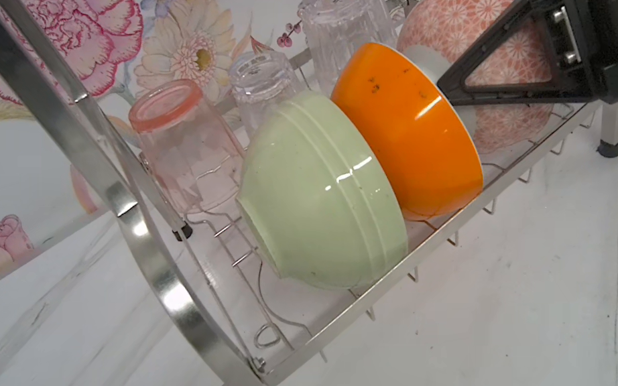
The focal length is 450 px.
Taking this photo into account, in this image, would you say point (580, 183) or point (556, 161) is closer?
point (580, 183)

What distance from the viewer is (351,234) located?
22.5cm

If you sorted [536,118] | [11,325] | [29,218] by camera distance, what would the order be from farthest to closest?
1. [29,218]
2. [11,325]
3. [536,118]

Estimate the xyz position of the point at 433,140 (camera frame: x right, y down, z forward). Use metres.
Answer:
(0.067, -0.026, 0.234)

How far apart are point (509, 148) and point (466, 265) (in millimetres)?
90

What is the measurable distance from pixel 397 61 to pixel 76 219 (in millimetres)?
452

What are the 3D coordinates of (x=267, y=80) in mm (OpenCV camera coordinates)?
(-30, -81, 348)

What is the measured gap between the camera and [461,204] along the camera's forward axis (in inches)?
10.05

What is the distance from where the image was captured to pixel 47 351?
0.404 metres

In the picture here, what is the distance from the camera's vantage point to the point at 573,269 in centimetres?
29.0

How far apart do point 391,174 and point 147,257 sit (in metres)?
0.127

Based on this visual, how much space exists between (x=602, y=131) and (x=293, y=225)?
0.268m

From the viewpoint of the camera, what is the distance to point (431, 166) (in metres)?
0.239

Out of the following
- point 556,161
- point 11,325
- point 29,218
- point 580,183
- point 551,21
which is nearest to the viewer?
point 551,21

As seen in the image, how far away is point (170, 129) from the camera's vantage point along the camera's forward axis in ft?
1.106

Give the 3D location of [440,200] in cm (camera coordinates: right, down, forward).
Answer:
(7.6, 0.3, 25.0)

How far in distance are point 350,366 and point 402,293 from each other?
61 millimetres

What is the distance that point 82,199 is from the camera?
54.9cm

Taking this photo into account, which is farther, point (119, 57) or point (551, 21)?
point (119, 57)

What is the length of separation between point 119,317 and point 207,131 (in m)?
0.171

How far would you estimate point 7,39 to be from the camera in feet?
0.588

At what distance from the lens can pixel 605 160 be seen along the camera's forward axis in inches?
13.39
